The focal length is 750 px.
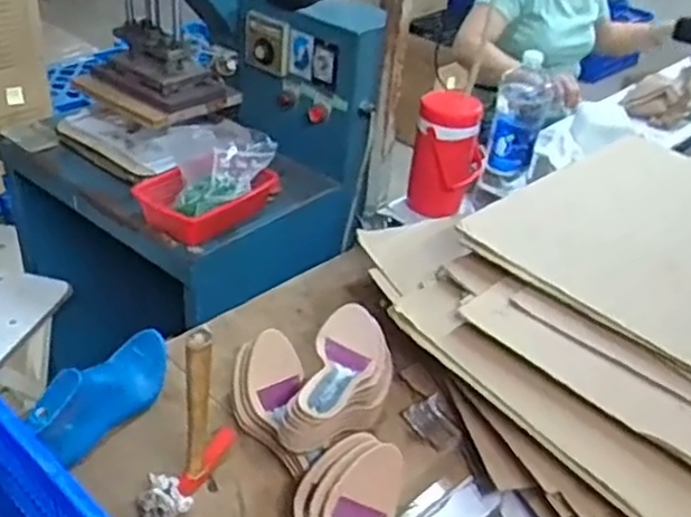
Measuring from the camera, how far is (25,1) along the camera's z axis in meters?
2.61

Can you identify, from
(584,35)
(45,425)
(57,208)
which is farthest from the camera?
(584,35)

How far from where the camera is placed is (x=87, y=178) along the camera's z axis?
134.0 centimetres

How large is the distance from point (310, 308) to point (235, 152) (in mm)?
283

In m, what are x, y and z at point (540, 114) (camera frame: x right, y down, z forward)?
(0.342, -0.253, 1.332)

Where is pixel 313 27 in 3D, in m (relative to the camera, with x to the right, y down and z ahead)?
(-0.058, -0.422, 1.371)

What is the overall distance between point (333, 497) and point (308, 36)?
0.88 m

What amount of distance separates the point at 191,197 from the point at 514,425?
0.64m

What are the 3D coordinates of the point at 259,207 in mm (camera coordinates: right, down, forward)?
(-152, -91, 1326)

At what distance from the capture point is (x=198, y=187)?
1.21 m

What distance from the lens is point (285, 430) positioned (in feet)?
2.88

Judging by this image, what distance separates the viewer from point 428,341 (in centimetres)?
100.4

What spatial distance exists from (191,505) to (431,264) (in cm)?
50.7

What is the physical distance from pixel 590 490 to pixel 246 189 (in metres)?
0.71

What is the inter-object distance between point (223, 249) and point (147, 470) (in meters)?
0.49

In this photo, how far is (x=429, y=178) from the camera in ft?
4.68

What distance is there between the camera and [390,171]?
1.46 meters

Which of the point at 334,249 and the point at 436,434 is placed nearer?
the point at 436,434

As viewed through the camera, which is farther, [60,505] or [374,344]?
[374,344]

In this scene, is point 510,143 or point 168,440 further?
point 510,143

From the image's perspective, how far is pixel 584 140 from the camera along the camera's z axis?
65.27 inches

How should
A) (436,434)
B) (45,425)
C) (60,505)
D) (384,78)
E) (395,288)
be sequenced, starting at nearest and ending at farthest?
(60,505) < (45,425) < (436,434) < (395,288) < (384,78)

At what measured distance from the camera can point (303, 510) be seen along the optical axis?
83.5 cm
